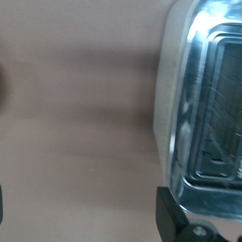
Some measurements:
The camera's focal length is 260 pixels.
the toaster at (x=240, y=97) lateral offset from jaws: 155 mm to the right
the toaster at (x=240, y=97) forward offset from the gripper tips along the gripper's axis: 105 mm
